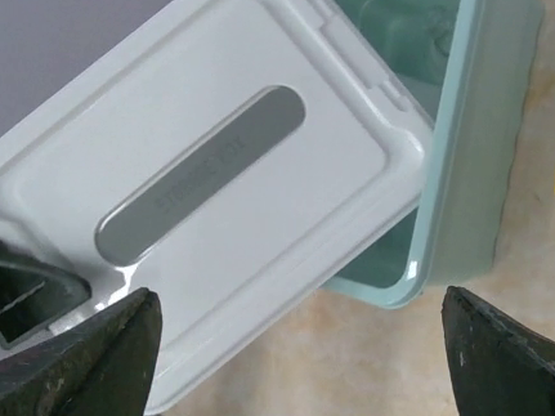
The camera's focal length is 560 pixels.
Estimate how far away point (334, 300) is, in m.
0.596
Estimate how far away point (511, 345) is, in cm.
10.2
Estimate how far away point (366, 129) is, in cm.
37.4
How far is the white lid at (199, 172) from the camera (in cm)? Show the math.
Real size ≈ 20.9 cm
Edge pixels: (105, 55), (301, 298)
Apparent size = √((301 − 105)² + (298 − 55)²) = 312 px
Distance from the camera = focal length × real size ÷ apparent size = 560 × 20.9 ÷ 312 = 37.5 cm
